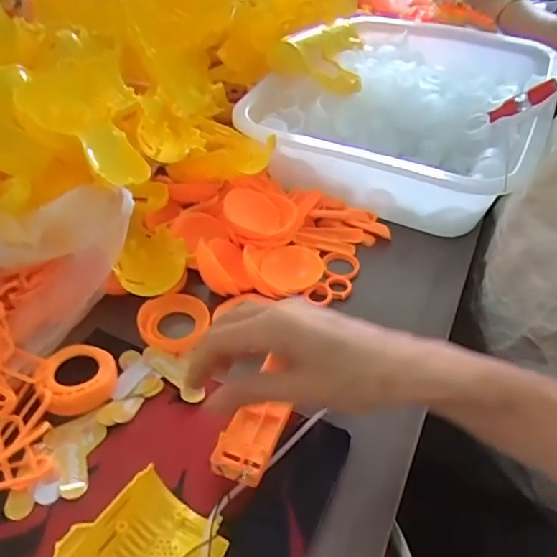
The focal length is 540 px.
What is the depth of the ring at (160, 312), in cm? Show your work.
Endpoints: (136, 320), (210, 320)
Actual span ≈ 6.2 cm
Span in pixels = 210 − 136 = 74 px
Distance from the camera = focal length × actual span / span in pixels = 540 × 6.2 / 74 = 45.2 cm
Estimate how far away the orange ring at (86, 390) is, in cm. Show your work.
Endpoints: (41, 376), (117, 376)
Actual span ≈ 5.7 cm
Span in pixels = 117 − 41 = 76 px
Distance from the camera = focal length × actual span / span in pixels = 540 × 5.7 / 76 = 40.5 cm
